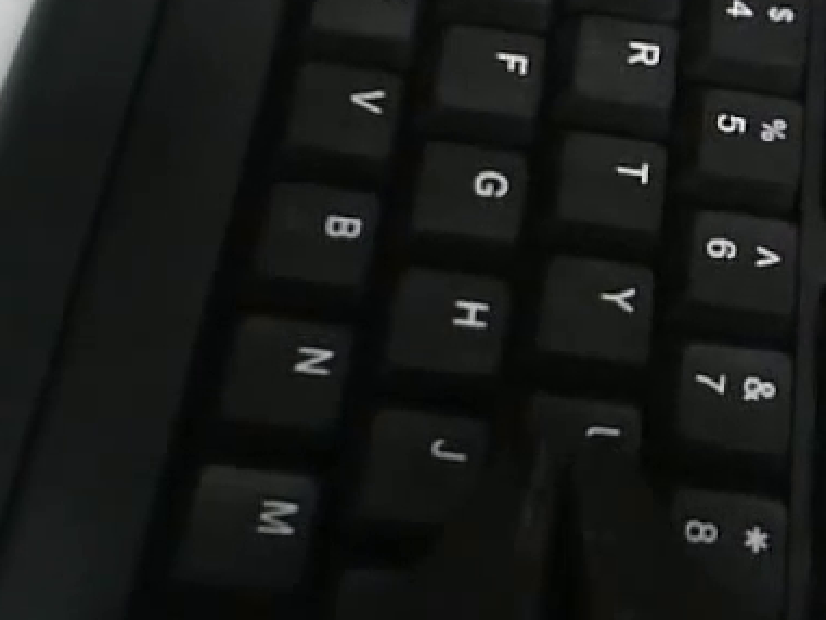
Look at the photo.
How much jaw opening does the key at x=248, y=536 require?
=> Around 1.5 centimetres, I'd say.
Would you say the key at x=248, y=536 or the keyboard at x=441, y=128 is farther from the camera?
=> That would be the keyboard.
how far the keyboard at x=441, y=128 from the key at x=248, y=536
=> roughly 5.9 centimetres
